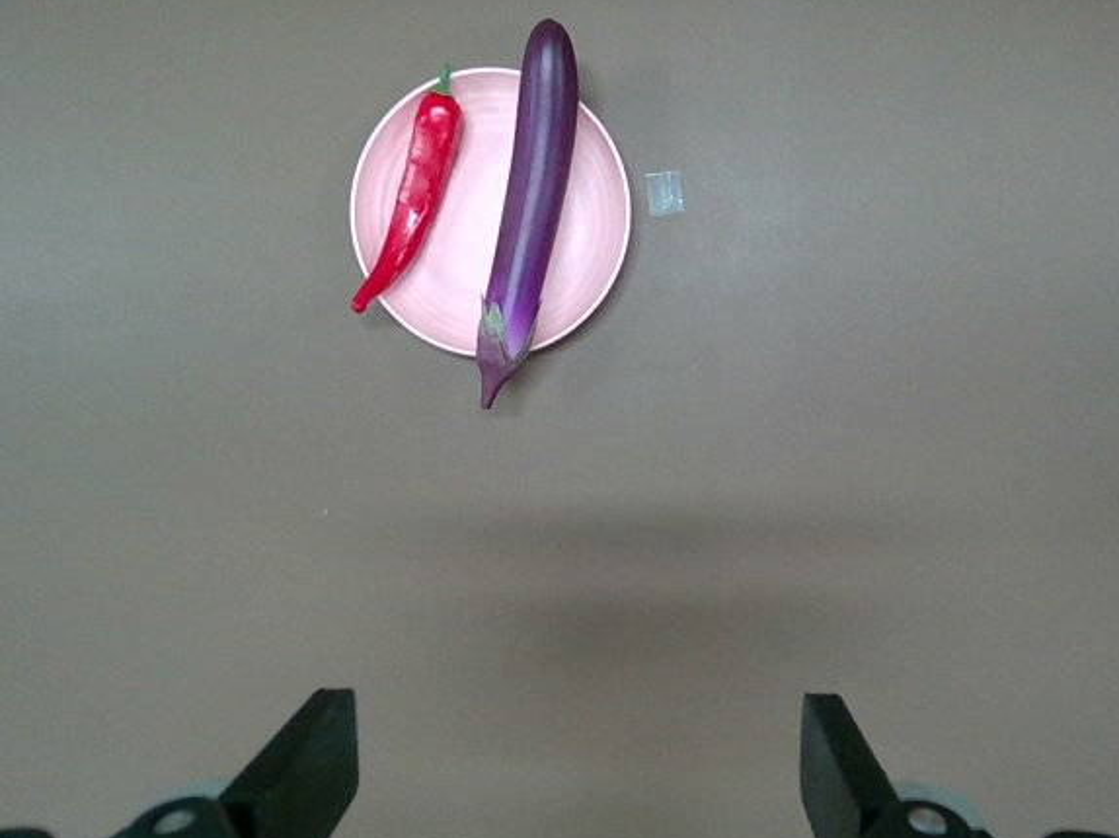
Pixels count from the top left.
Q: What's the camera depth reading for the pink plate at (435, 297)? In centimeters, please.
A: From the lens, the pink plate at (435, 297) is about 55.1 centimetres away.
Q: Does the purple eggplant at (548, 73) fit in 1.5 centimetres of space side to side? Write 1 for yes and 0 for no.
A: 0
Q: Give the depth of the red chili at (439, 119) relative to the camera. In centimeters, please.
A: From the lens, the red chili at (439, 119) is about 51.4 centimetres away.
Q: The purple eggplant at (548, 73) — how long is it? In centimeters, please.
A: The physical length of the purple eggplant at (548, 73) comes to roughly 23.3 centimetres.
